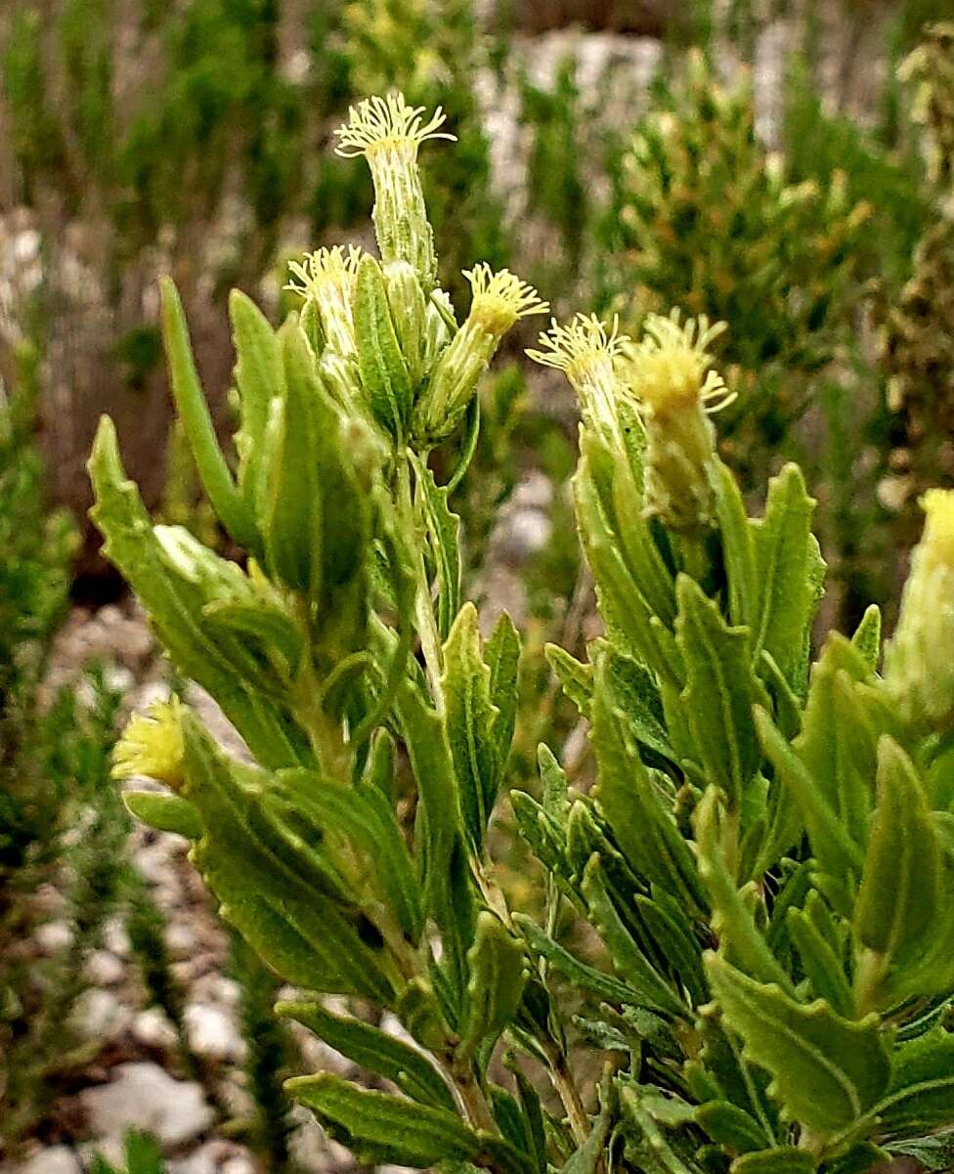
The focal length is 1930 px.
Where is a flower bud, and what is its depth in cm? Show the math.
Position in the image: (677, 418)
Edges: (672, 313), (686, 536)
Size in pixels = sqrt((686 - 672)^2 + (536 - 313)^2) = 223 px
Real size: about 1.6 cm
Distance = focal length * real size / size in pixels = 1930 * 1.6 / 223 = 13.8 cm
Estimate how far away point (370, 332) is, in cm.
15.5
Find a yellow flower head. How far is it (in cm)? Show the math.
Position in the image: (396, 176)
Edges: (379, 97), (426, 291)
Size in pixels = sqrt((426 - 379)^2 + (291 - 97)^2) = 200 px
Real size: about 1.7 cm
Distance = focal length * real size / size in pixels = 1930 * 1.7 / 200 = 16.4 cm
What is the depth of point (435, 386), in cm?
16.2
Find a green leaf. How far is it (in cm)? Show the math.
Position in the image: (183, 609)
Edges: (89, 459), (281, 764)
Size in pixels = sqrt((281 - 89)^2 + (764 - 459)^2) = 360 px
Real size: about 2.6 cm
Distance = focal length * real size / size in pixels = 1930 * 2.6 / 360 = 13.9 cm
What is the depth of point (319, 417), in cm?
13.3
